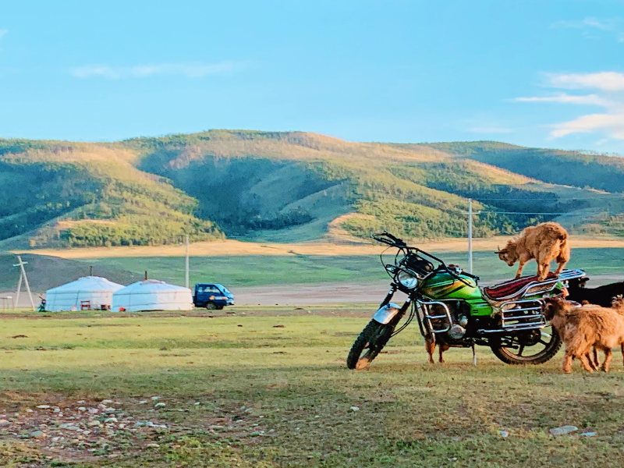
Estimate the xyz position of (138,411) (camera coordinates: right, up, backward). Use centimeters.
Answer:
(-173, -177, -978)

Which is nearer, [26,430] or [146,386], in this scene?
[26,430]

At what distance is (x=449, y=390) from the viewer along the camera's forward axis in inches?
397

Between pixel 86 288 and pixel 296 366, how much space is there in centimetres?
4784

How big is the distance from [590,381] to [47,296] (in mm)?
53144

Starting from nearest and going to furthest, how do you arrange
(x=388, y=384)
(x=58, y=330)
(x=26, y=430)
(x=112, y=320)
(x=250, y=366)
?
(x=26, y=430) → (x=388, y=384) → (x=250, y=366) → (x=58, y=330) → (x=112, y=320)

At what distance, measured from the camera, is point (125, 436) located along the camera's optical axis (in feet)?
28.6

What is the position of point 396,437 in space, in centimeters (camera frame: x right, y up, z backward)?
(70, -170, -817)

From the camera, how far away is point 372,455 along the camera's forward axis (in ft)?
25.4

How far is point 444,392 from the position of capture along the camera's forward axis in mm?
9914

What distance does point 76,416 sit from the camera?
962 centimetres

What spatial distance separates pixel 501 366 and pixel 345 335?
433 inches

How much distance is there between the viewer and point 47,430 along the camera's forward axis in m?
8.94

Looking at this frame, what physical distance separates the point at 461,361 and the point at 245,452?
637 centimetres

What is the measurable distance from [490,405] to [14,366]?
830cm

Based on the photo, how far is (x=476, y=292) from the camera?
12688 millimetres

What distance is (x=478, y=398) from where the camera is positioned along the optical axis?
9511 millimetres

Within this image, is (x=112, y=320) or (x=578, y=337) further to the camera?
(x=112, y=320)

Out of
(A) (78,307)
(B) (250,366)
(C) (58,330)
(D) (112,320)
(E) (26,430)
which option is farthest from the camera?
(A) (78,307)

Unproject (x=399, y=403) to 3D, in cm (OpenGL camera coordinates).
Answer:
(84, -162, -937)

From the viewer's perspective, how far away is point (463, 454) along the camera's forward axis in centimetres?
763

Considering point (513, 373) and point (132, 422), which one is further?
point (513, 373)

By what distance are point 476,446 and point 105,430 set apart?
3.38 metres
